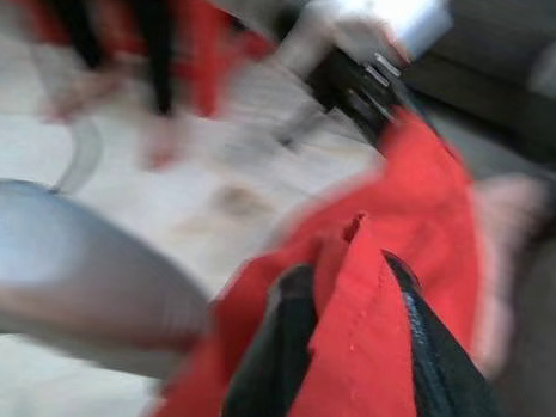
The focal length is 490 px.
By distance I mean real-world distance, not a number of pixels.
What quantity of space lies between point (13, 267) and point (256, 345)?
0.232 m

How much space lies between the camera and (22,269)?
259mm

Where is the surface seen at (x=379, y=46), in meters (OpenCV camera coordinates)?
(0.053, -0.085, 0.253)

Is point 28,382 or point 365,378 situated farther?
point 28,382

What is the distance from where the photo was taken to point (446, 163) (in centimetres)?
20.8

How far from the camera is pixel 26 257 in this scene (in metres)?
0.262

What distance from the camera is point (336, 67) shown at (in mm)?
274

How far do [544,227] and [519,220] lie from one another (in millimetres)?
53

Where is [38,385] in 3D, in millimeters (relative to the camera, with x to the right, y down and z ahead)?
(-434, 322, 885)

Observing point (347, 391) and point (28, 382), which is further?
point (28, 382)

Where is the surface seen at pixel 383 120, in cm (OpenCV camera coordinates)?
(5.8, -4.9, 26.7)

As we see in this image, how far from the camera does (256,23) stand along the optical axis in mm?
297

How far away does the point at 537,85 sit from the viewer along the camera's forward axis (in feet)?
2.951

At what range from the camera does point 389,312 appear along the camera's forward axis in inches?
2.55

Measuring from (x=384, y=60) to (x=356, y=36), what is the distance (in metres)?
0.019

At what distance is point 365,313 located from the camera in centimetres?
6.3

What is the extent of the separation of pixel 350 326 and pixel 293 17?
24.4 centimetres

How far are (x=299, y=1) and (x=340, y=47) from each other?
34 millimetres

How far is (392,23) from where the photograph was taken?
0.812 ft
